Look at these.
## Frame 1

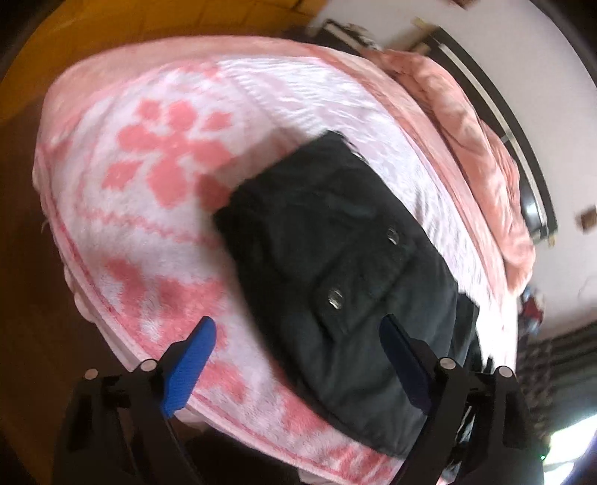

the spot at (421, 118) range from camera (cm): 66.6
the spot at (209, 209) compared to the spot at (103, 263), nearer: spot at (103, 263)
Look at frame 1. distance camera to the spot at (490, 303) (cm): 45.4
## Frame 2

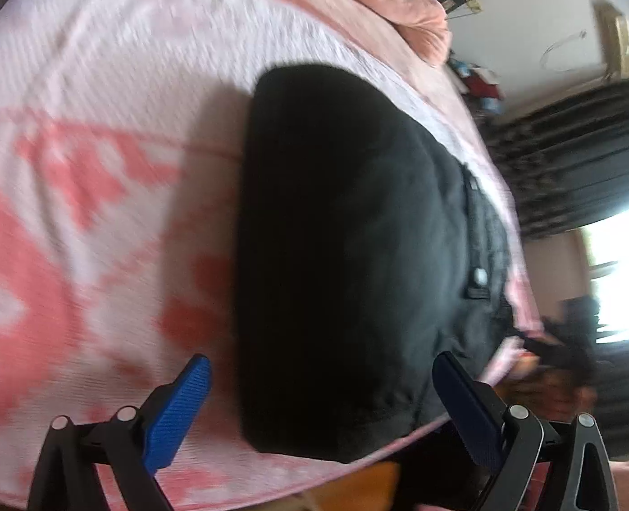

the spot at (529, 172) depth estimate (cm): 187.5
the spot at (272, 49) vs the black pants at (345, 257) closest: black pants at (345, 257)
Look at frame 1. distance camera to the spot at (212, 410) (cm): 11.1
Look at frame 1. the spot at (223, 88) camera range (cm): 19.6
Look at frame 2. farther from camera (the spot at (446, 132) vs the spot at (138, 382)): spot at (446, 132)
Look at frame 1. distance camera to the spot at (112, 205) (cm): 11.4
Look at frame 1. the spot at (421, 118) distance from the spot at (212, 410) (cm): 98.0
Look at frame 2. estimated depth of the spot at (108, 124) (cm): 11.5
